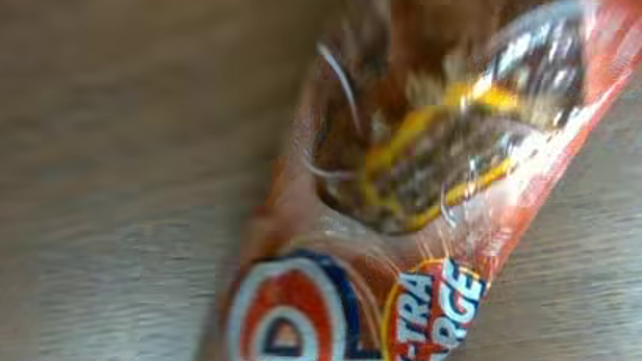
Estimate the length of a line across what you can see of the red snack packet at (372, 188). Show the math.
Actual size ≈ 4.6 cm
Opposite edges: (293, 133), (495, 274)
Size in the image = √((495 - 293)² + (274 - 133)²) = 246 px
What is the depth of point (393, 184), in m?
0.09
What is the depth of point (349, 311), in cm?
9.8
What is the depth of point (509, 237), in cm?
9.4
